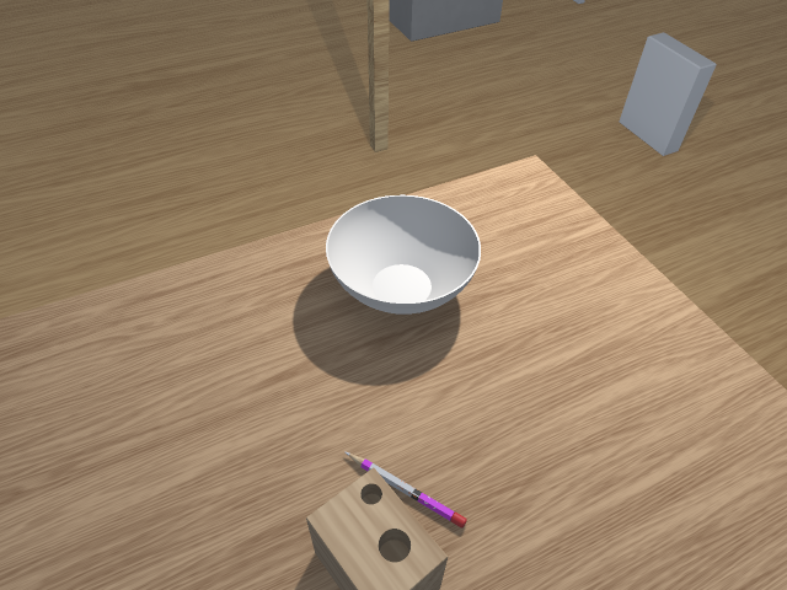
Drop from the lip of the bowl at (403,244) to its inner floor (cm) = 6.1
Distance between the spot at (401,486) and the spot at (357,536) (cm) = 9.6
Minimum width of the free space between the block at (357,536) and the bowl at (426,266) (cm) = 16.3
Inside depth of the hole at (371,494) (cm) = 1.8
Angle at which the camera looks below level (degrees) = 49
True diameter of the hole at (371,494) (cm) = 1.5
